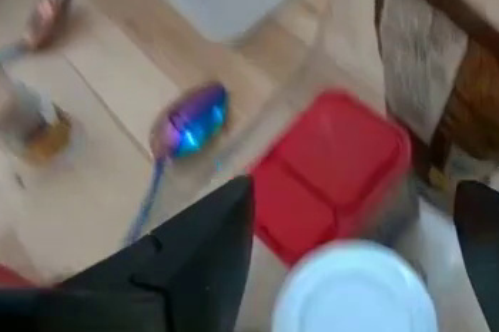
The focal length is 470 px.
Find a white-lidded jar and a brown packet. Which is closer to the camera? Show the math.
White-lidded jar: pixel (354, 315), depth ≈ 12.5 cm
Brown packet: pixel (461, 76), depth ≈ 16.5 cm
Compare the depths: 12.5 < 16.5
Closer to the camera: white-lidded jar
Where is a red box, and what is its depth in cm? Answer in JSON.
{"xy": [331, 180], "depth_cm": 17.0}
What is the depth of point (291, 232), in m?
0.165
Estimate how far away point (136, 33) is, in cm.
35.5
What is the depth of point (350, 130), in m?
0.177
